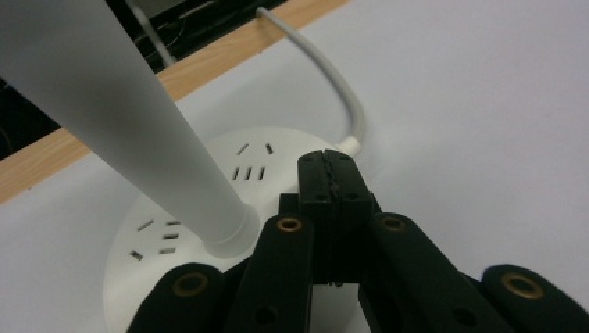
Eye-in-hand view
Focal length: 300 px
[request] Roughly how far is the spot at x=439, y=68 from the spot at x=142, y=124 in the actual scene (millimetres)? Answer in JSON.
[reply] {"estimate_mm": 185}
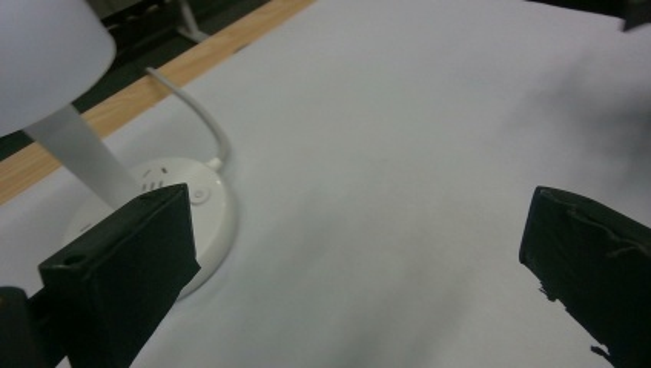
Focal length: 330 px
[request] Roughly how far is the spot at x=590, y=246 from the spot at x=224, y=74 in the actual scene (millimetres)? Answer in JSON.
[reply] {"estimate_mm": 383}
